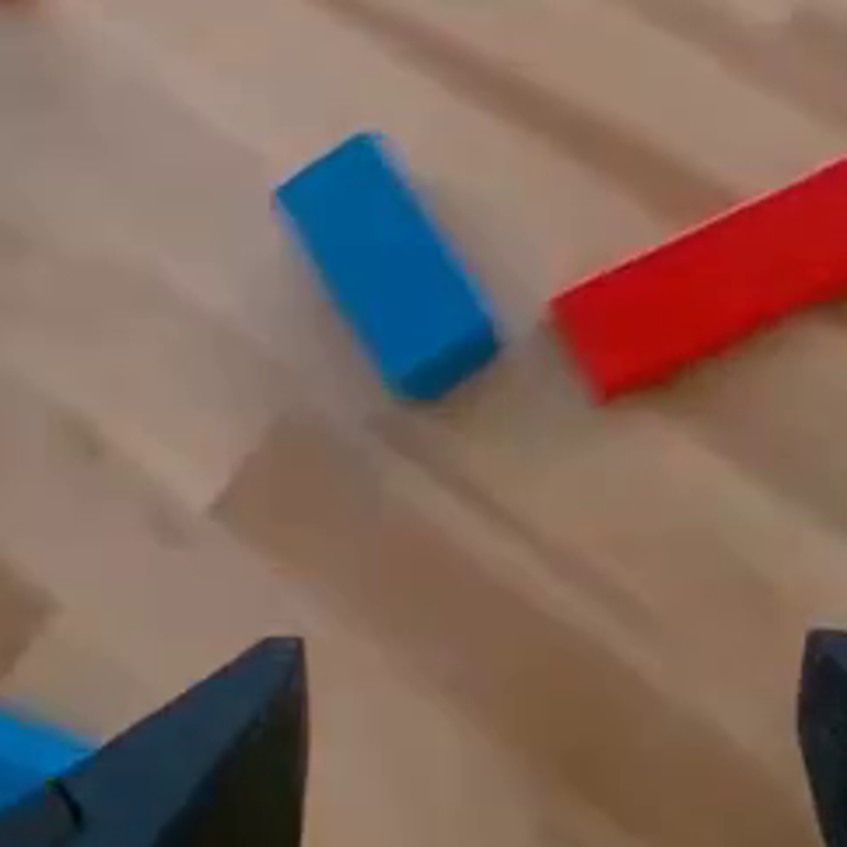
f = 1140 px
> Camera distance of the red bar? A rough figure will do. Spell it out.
Twenty-eight centimetres
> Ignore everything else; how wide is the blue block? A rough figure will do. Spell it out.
Three centimetres
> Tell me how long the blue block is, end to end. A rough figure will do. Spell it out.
Seven centimetres
